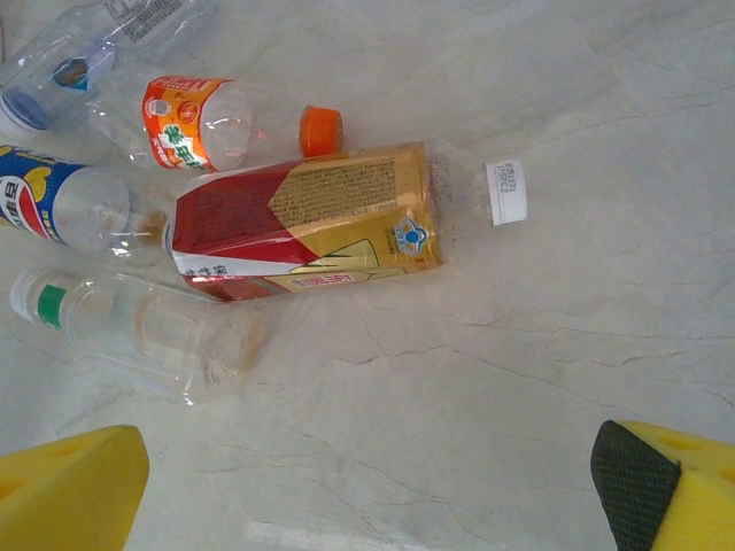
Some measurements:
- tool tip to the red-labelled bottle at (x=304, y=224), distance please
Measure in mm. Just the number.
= 140
